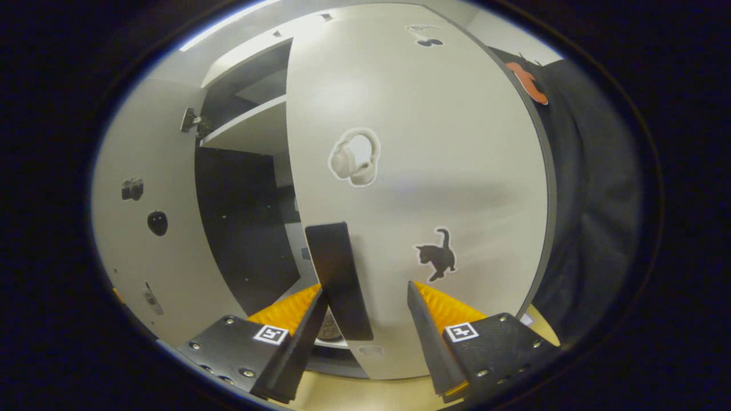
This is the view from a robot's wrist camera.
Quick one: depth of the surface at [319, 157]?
0.148m, roughly.
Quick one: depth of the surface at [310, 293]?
0.121m, roughly.
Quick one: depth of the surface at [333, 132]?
0.143m, roughly.
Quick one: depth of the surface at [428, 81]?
0.124m, roughly.
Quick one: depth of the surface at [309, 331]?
0.084m, roughly.
